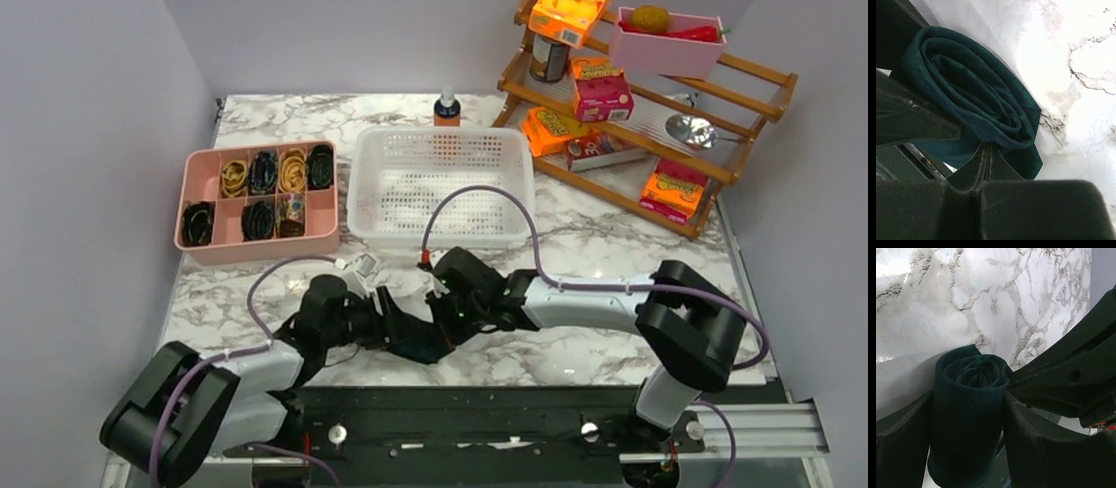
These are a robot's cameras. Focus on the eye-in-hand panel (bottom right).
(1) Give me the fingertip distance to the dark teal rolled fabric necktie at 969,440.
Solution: Around 36 millimeters
